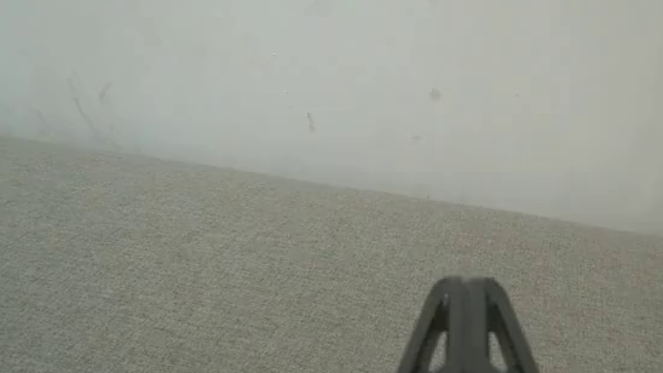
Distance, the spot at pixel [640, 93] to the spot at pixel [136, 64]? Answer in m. 0.49m
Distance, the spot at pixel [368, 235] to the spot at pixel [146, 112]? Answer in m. 0.36m
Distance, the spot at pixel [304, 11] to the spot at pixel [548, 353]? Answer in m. 0.38m
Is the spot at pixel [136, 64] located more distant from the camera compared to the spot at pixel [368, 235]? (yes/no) Yes
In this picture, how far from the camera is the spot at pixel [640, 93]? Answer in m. 0.47m
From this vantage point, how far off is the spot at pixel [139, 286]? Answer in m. 0.37m
